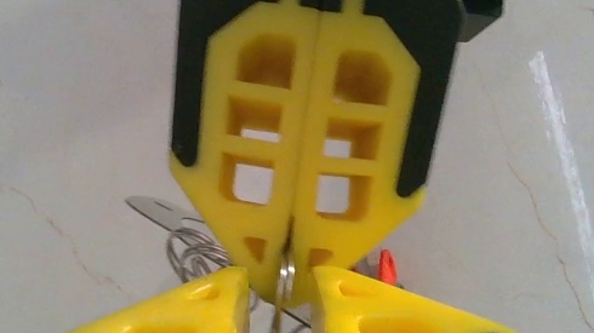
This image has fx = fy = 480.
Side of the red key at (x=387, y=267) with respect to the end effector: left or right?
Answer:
Right.
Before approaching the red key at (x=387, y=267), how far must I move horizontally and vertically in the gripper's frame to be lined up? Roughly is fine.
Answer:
Right by 66mm and down by 131mm.
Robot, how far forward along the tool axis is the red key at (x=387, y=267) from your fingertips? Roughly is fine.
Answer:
144mm.
